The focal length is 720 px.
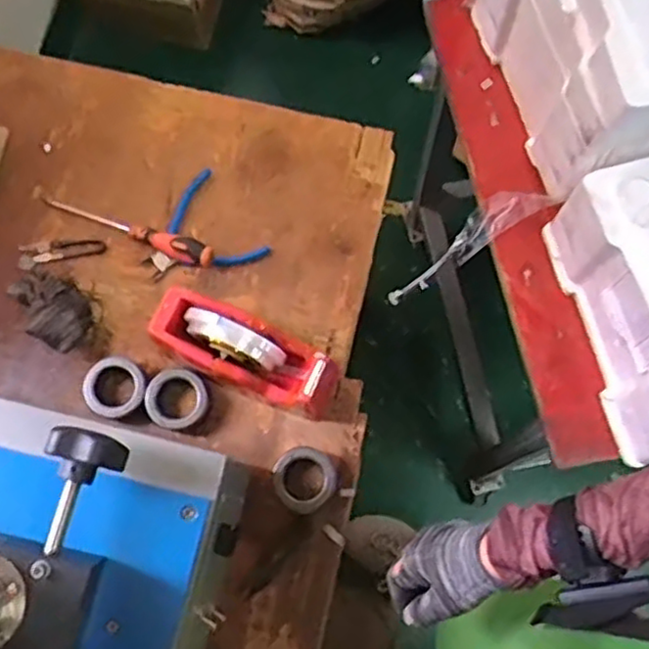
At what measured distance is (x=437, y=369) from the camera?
1470 millimetres

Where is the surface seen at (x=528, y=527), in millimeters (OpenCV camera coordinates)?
(155, 155, 548)

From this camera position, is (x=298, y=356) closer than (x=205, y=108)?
Yes

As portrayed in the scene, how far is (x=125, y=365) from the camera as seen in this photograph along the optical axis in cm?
80.1

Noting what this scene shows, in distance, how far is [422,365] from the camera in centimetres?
148.4

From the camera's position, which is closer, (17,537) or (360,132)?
(17,537)

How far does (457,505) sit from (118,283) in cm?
83.1

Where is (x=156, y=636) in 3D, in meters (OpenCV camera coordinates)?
(-0.138, 0.255, 0.588)

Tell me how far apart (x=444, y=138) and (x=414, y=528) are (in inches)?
28.83

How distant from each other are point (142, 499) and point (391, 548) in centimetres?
80.6

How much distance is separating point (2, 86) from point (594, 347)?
2.576 ft

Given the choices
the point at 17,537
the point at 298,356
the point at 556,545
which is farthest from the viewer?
the point at 298,356

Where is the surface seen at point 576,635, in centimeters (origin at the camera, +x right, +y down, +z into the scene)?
(19.4, 24.0, 55.5)

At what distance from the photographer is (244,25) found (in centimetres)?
160.0

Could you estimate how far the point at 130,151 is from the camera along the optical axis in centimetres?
87.9

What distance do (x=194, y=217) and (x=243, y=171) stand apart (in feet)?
0.27

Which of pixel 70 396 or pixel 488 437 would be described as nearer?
pixel 70 396

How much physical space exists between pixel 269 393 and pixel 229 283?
0.15m

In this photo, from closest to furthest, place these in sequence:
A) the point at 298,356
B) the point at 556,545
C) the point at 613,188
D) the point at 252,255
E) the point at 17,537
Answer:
the point at 556,545 < the point at 17,537 < the point at 613,188 < the point at 298,356 < the point at 252,255

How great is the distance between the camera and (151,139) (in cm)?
87.8

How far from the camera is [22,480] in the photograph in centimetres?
60.2

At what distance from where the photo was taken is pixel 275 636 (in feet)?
2.48

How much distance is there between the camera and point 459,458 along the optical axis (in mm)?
1290
